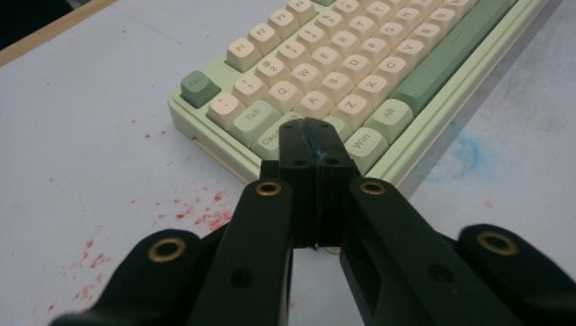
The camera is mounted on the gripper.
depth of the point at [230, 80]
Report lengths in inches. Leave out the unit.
7.4
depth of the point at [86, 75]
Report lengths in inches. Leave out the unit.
10.8
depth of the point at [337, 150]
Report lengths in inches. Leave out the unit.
3.7
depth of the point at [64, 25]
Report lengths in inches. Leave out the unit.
14.0
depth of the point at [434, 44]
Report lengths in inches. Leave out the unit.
7.0
